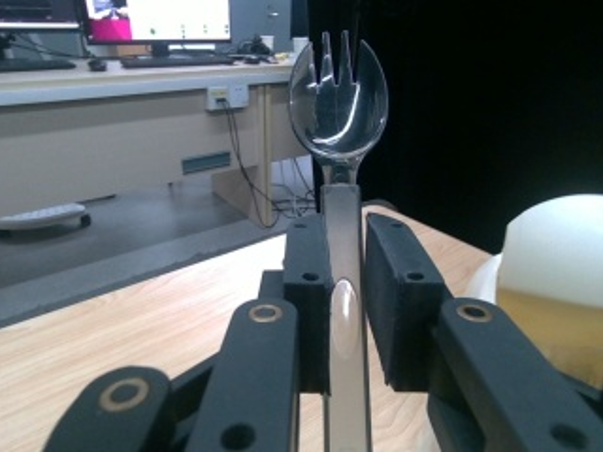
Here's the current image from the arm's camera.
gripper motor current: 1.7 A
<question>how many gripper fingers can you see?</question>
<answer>There are two gripper fingers in view.</answer>
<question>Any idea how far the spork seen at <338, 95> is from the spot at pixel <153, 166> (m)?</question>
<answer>1.50m</answer>
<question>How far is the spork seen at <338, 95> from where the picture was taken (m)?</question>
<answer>0.11m</answer>
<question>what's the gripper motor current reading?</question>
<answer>The gripper motor current is 1.7 A.</answer>
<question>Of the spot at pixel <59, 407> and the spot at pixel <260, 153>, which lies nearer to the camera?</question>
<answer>The spot at pixel <59, 407></answer>
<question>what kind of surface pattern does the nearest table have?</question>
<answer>light wood grain</answer>
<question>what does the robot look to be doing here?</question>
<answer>It's holding a utensil upright in its gripper above a table, near a white container.</answer>
